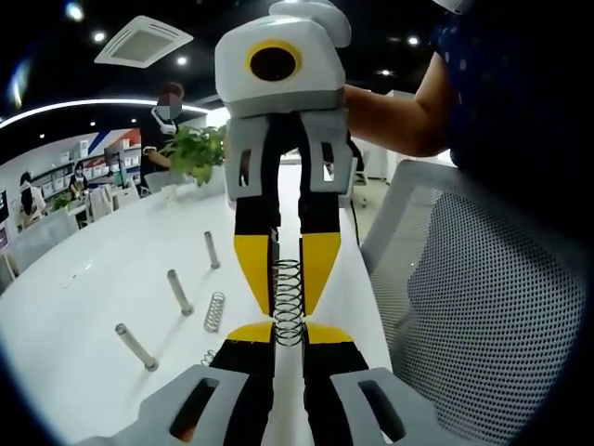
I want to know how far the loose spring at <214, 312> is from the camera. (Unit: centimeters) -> 19.3cm.
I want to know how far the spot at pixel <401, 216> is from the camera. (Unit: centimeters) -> 26.2cm.
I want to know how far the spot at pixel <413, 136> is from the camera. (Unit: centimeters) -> 22.4cm.
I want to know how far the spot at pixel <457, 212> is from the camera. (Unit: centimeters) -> 15.6cm.
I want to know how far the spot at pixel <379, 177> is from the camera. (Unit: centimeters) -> 448.4cm.
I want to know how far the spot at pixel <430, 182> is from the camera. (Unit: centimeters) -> 21.1cm.
